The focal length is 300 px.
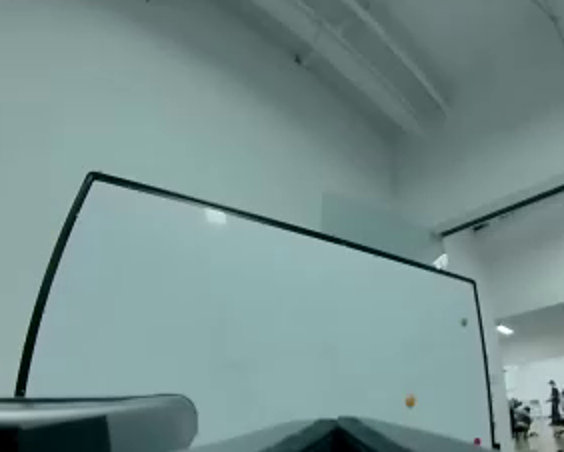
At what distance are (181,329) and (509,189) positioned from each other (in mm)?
1839

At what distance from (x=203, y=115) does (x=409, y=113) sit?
147.7 centimetres

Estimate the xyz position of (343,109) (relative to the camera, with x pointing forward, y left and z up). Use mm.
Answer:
(2203, -436, 891)

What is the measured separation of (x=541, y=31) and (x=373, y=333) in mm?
2495

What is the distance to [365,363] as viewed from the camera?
63.9 centimetres

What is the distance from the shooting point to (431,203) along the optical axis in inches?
75.40

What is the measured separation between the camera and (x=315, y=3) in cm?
177.1

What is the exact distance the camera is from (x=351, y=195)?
187.2 cm

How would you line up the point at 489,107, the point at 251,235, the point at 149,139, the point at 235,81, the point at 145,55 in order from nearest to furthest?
the point at 251,235 → the point at 149,139 → the point at 145,55 → the point at 235,81 → the point at 489,107

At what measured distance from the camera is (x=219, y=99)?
150.6 centimetres

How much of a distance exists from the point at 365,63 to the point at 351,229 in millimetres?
1180

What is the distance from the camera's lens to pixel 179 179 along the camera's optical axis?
47.97 inches

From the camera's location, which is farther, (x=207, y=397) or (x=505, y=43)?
(x=505, y=43)

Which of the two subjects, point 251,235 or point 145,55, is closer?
point 251,235

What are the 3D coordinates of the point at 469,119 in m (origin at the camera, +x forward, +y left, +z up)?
(1.882, -1.308, 0.816)

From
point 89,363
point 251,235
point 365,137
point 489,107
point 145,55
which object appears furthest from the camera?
point 365,137

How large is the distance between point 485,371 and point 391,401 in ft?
1.385

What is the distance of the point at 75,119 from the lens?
102.9 centimetres

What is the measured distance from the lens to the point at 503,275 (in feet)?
9.048

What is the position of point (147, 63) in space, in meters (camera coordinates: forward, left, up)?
(1.316, 0.633, 0.750)

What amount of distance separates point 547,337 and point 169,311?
148.17 inches

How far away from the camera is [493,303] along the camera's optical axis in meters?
2.749

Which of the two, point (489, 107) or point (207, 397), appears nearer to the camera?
point (207, 397)
